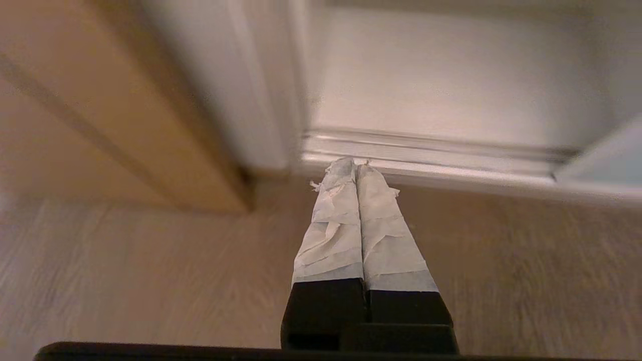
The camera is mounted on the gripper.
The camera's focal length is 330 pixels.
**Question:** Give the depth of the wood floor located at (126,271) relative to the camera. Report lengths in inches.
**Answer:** 27.6

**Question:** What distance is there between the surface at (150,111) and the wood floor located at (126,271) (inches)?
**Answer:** 18.4

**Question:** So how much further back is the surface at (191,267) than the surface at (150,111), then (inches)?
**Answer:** 12.5

